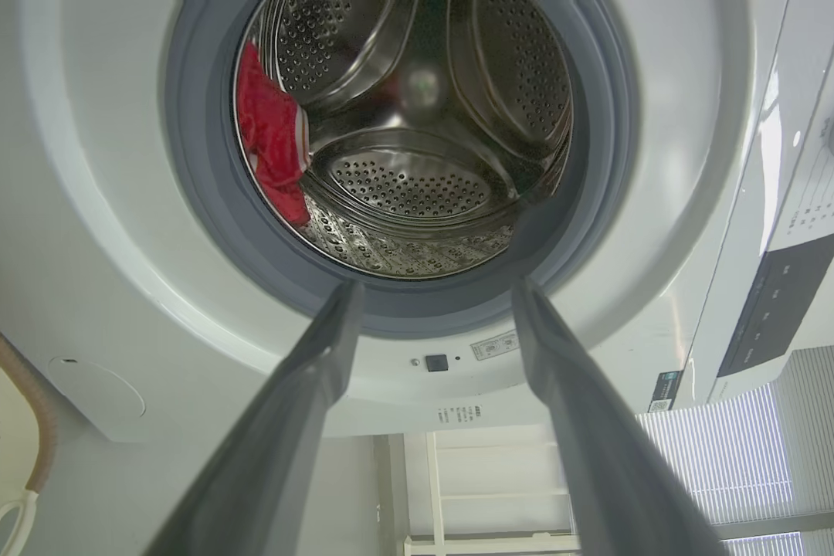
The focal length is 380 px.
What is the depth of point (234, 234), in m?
0.32
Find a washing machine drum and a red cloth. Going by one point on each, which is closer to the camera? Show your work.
Washing machine drum: at (461, 195), depth ≈ 71.0 cm
Red cloth: at (272, 114), depth ≈ 43.2 cm
Compare the depths: 43.2 < 71.0
Closer: red cloth
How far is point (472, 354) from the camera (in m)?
0.40
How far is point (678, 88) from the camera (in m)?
0.25
